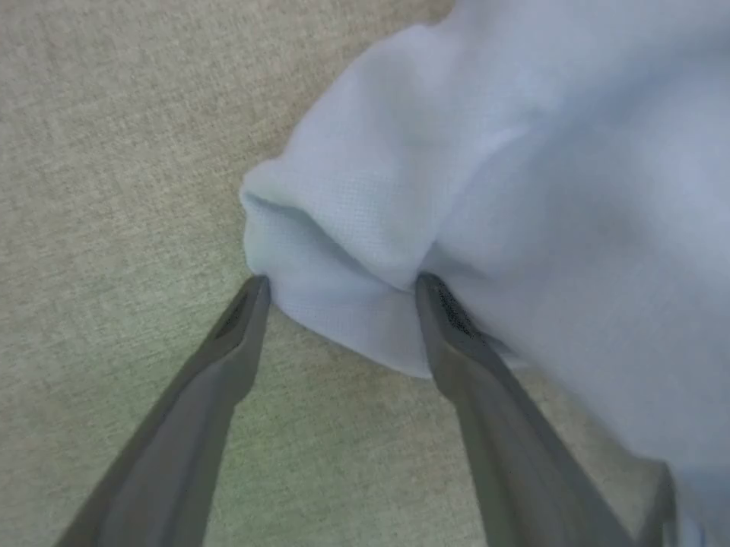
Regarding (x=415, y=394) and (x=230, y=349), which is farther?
(x=415, y=394)

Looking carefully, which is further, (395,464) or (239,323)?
(395,464)

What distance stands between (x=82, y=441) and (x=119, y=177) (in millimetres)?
74

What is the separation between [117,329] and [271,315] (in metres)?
0.041

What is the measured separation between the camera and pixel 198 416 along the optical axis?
0.065 meters

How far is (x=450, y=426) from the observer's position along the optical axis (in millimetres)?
107

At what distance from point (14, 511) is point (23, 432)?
0.027 metres

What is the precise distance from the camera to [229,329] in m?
0.086

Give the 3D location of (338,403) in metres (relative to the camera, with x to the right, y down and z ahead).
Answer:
(-0.007, 0.035, 0.103)

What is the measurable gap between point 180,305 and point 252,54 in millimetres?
66

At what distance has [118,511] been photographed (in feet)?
0.160

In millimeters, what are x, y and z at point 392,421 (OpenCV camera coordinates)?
(8, 41, 105)

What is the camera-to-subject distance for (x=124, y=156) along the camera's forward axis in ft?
0.284

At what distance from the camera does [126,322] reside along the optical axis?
9.3cm

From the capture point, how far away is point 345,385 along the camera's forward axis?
0.335 feet

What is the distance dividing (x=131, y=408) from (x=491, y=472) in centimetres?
9.0

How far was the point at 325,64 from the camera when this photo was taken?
8.9 centimetres

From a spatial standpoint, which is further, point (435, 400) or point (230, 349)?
point (435, 400)

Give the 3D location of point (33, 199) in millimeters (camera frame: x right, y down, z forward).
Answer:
(-85, -19, 85)

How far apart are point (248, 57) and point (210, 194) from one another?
3.5 centimetres

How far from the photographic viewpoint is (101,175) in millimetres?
87
